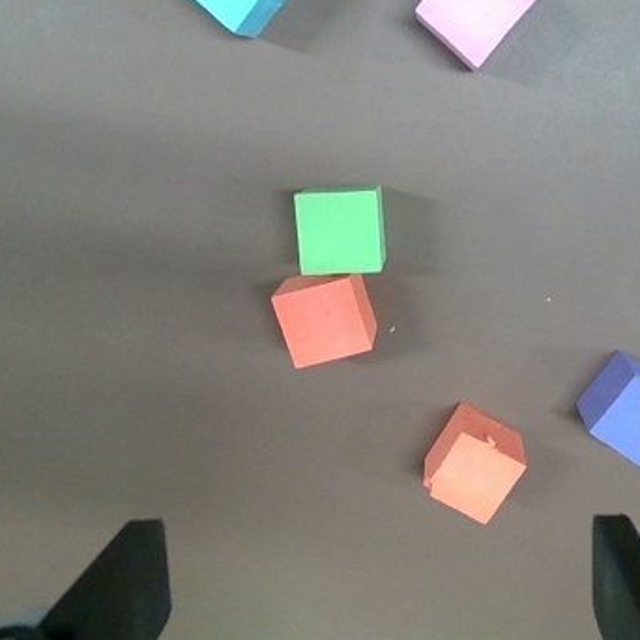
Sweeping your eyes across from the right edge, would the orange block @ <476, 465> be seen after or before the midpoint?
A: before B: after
A
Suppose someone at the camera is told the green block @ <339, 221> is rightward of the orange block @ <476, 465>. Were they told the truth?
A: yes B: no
B
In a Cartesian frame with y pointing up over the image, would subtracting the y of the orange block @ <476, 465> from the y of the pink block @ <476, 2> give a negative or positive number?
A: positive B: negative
A
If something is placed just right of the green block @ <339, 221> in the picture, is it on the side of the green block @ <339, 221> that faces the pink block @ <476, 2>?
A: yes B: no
A
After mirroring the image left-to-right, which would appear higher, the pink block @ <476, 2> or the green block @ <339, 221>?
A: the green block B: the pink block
B
